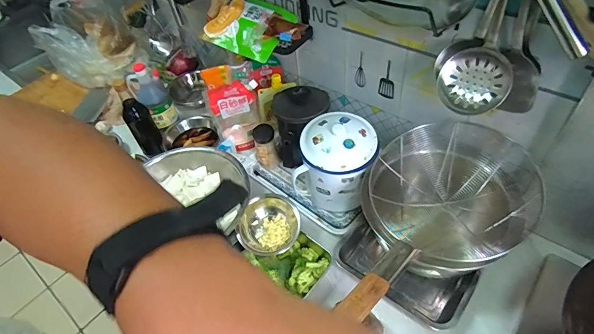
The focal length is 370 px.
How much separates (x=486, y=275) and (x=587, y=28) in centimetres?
47.2

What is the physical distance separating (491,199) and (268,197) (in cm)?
43.6

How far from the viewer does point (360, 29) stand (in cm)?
76.1

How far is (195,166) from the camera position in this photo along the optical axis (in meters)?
0.924

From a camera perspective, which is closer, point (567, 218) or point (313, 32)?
point (567, 218)

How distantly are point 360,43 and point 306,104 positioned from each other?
17.8cm

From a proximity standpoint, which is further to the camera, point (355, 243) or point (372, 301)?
point (355, 243)

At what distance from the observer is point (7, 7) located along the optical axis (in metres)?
1.706

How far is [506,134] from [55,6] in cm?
134.9

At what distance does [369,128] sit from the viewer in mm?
785

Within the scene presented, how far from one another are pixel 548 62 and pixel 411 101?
0.899ft

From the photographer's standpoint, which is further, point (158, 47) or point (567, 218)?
point (158, 47)

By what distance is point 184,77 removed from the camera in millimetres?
1166

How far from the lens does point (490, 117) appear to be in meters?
0.697

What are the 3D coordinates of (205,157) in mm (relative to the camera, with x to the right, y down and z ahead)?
(-232, -25, 929)

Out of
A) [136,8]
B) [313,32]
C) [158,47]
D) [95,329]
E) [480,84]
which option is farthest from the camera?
[136,8]

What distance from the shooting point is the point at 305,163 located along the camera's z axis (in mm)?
786

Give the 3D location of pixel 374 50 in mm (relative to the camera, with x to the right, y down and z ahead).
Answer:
(164, -247, 775)

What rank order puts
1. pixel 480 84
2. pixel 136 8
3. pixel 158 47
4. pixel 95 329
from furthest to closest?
pixel 136 8 → pixel 158 47 → pixel 480 84 → pixel 95 329

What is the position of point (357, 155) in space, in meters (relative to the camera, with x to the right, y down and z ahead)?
(0.123, -0.024, 0.745)

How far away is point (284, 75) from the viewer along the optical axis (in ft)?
3.361

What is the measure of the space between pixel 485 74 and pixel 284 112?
1.395 feet

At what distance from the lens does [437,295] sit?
709 mm
